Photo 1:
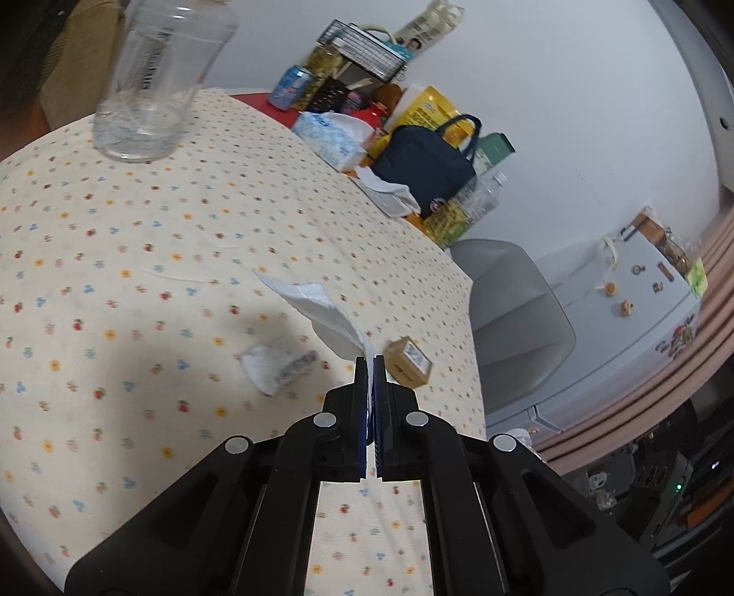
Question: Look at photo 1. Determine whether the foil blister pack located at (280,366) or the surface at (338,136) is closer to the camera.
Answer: The foil blister pack located at (280,366).

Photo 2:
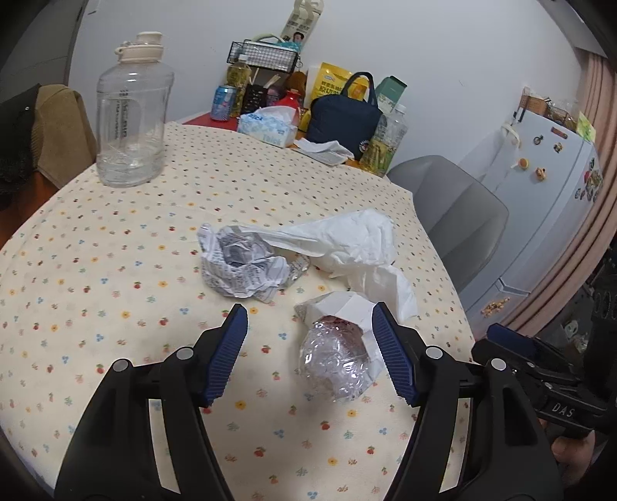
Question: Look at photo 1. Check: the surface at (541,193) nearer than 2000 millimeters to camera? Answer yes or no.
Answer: Yes.

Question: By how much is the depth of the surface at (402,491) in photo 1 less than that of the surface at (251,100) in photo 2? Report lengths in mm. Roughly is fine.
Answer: 523 millimeters.

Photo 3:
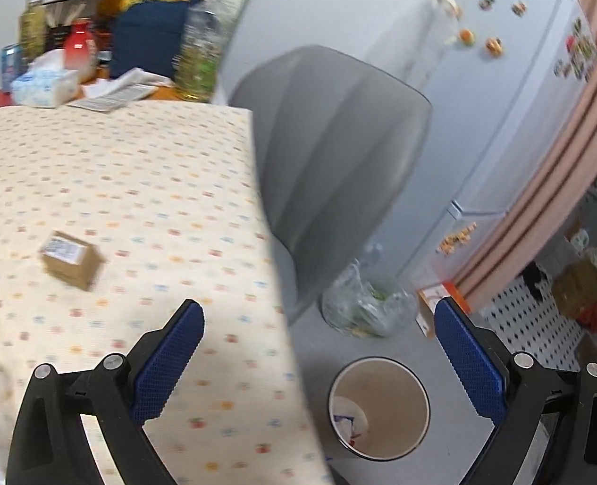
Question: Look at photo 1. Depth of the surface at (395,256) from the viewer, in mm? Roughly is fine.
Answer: 441 millimeters.

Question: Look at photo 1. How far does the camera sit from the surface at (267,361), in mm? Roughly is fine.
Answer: 195 millimeters.

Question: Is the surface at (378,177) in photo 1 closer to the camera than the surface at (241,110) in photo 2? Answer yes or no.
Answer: Yes.

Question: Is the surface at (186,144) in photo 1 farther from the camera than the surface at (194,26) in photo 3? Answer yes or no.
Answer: No.

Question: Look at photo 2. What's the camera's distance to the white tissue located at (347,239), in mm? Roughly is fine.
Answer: 213 millimeters.

